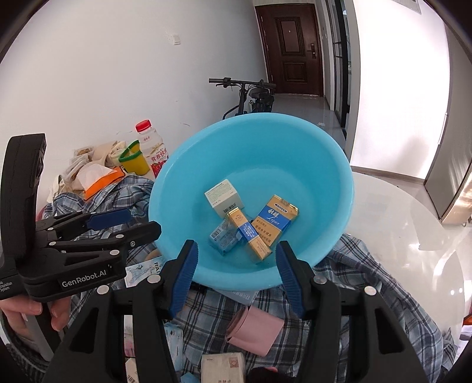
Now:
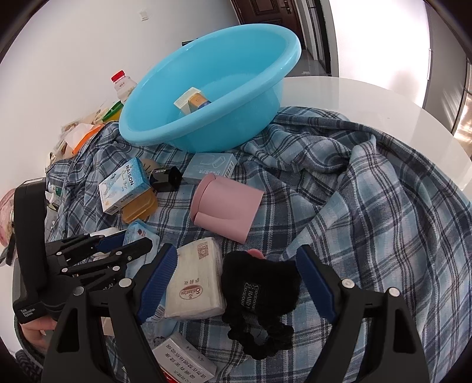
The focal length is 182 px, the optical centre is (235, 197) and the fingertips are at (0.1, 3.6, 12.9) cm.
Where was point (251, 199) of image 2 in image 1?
[274, 328]
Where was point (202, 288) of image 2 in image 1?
out of view
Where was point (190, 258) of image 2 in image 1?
[222, 365]
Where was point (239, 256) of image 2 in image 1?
[260, 371]
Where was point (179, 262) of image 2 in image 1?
[212, 365]
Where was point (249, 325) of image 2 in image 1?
out of view
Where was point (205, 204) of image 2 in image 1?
[240, 333]
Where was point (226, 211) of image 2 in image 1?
[254, 337]
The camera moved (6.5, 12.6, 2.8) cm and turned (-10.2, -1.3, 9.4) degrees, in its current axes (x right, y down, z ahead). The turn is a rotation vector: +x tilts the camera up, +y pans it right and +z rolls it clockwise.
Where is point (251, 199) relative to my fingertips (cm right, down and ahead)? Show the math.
In image 1: (274, 328)
Lens distortion: too large to triangulate
Depth by eye: about 19.2 cm
Right of the camera = (x - centre x) * depth / focal length = (251 - 235) * 19.2 / 182 = 1.7 cm
Down from the camera = (y - centre y) * depth / focal length = (199 - 197) * 19.2 / 182 = 0.2 cm
From the fingertips = (right, down, depth) - fingertips = (1.7, 0.2, 19.2) - (0.1, 3.6, 12.9) = (1.6, -3.4, 6.3) cm
Between the fingers? no
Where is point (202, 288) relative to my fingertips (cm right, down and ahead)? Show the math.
In image 1: out of view, so can't triangulate
Depth by eye: about 13.8 cm
Right of the camera: about -2.8 cm
Down from the camera: about 7.7 cm
From the fingertips = (right, down, depth) - fingertips = (-2.8, 7.7, 13.8) - (0.1, 3.6, 12.9) = (-2.9, 4.1, 0.9) cm
Between the fingers? no
